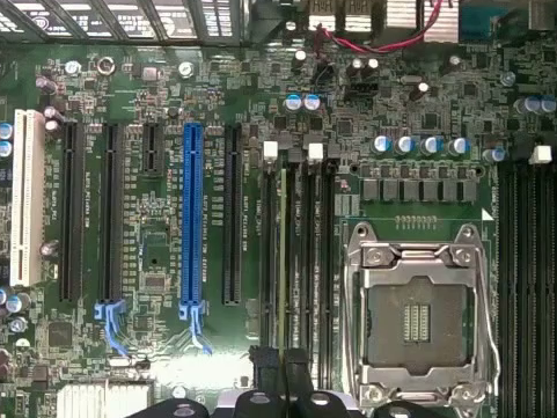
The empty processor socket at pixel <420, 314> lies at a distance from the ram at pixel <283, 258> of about eight centimetres.
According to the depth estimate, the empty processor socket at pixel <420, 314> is twenty-four centimetres from the camera.
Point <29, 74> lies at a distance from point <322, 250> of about eighteen centimetres.
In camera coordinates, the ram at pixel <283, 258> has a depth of twenty-two centimetres.
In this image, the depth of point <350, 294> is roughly twenty-four centimetres.
